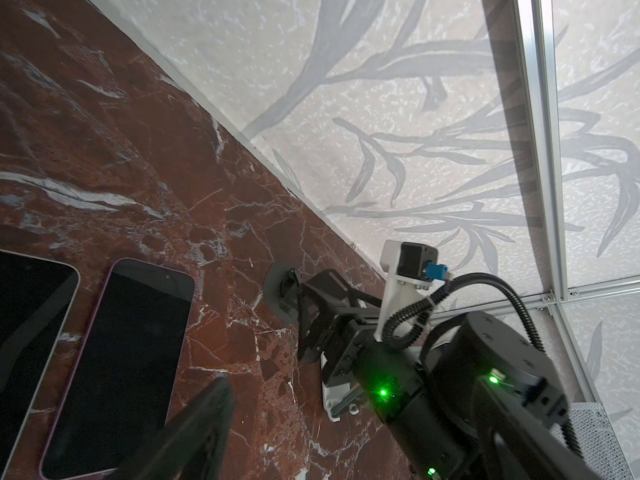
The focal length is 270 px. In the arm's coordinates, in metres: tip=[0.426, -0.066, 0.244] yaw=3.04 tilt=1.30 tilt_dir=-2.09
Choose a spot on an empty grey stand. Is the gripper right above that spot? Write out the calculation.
Empty grey stand: pixel (279, 291)
Where the gripper would land: (93, 422)
Error right in the picture ≈ 0.152 m
Error up in the picture ≈ 0.155 m
Picture right, in the arm's axes = (cos(yaw), sin(yaw)) = (cos(3.04), sin(3.04)) = (-0.995, 0.101)
Picture up, in the arm's axes = (-sin(yaw), cos(yaw)) = (-0.101, -0.995)
Move = error right × picture right + error up × picture up = 0.152 × (-0.995, 0.101) + 0.155 × (-0.101, -0.995) = (-0.167, -0.139) m
Target = tip + move = (0.426, -0.066) + (-0.167, -0.139) = (0.259, -0.205) m
Distance to move = √((-0.167)² + (-0.139)²) = 0.217 m
Lined up (within 0.02 m)? 0.217 ≥ 0.02, so no
